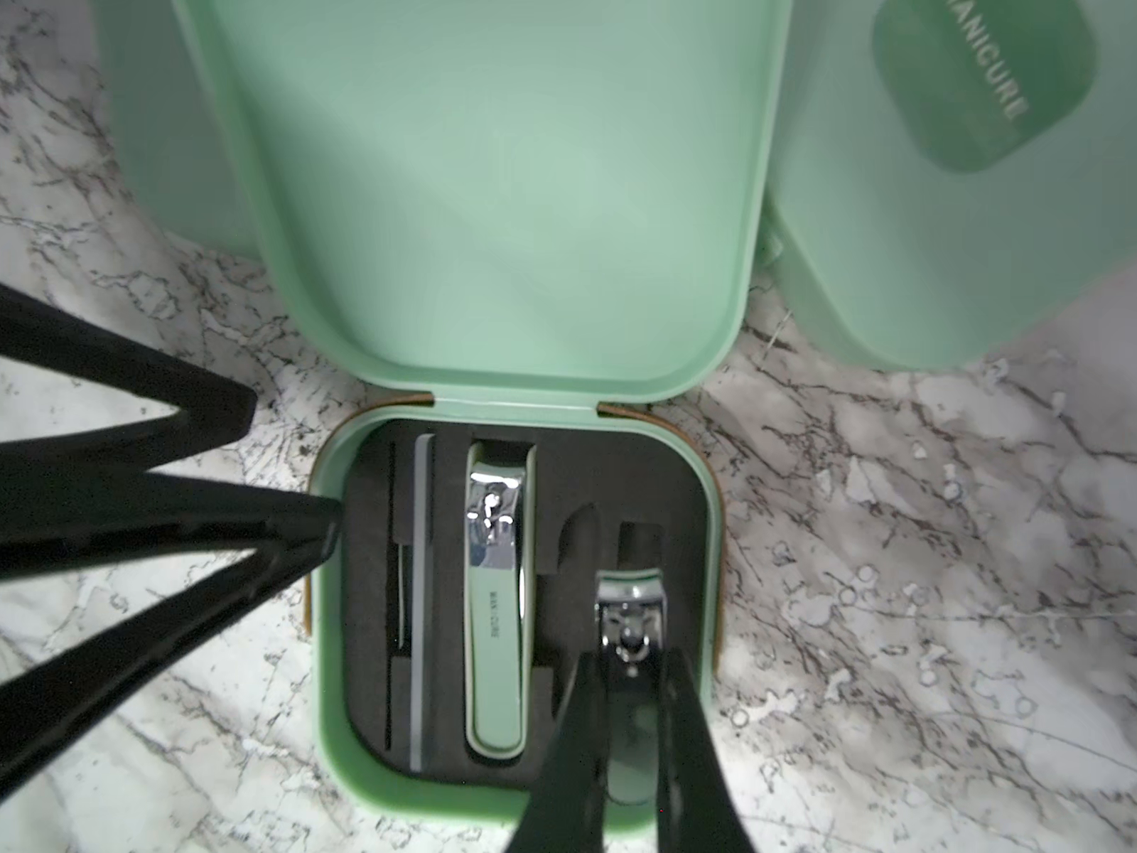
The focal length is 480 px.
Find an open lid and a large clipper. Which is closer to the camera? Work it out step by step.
Open lid: pixel (496, 184), depth ≈ 9.1 cm
Large clipper: pixel (494, 628), depth ≈ 12.9 cm
Comparison: 9.1 < 12.9
Closer: open lid
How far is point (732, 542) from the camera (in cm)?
14.0
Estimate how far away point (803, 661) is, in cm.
14.2
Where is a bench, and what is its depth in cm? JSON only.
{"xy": [998, 592], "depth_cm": 13.9}
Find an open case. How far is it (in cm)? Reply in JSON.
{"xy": [422, 801], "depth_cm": 13.3}
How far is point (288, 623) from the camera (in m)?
0.148
